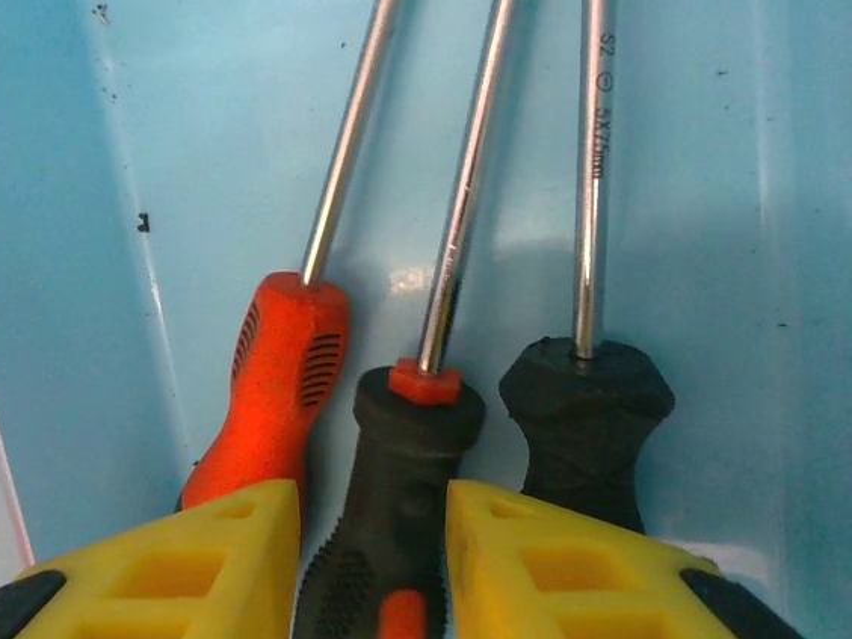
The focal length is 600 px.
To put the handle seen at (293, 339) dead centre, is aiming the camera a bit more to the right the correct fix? No
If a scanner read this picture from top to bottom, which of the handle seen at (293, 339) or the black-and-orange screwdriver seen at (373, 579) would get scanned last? The black-and-orange screwdriver
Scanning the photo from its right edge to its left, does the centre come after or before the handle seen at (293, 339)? Before
